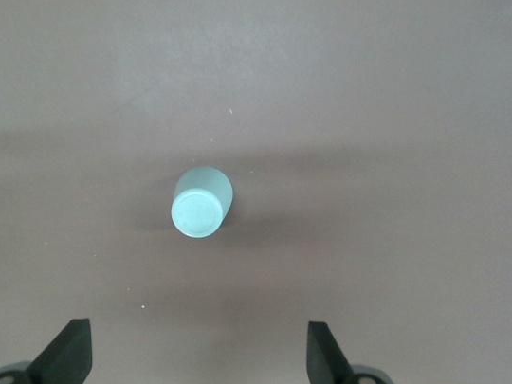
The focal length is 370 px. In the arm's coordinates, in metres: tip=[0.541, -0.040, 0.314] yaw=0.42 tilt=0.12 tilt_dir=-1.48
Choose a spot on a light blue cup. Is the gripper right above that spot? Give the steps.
Light blue cup: pixel (204, 191)
Where the gripper would land: (224, 197)
Error right in the image: about -0.020 m
Error up in the image: about 0.012 m
Image right, in the arm's axes = (cos(yaw), sin(yaw)) = (cos(0.42), sin(0.42)) = (0.913, 0.408)
Image up, in the arm's axes = (-sin(yaw), cos(yaw)) = (-0.408, 0.913)
Move = error right * image right + error up * image up = -0.020 * (0.913, 0.408) + 0.012 * (-0.408, 0.913) = (-0.023, 0.003) m
New position = tip + move = (0.541, -0.040) + (-0.023, 0.003) = (0.518, -0.037) m
Distance to move = sqrt((-0.023)^2 + 0.003^2) = 0.023 m
Lined up (within 0.02 m)? 0.023 >= 0.02, so no
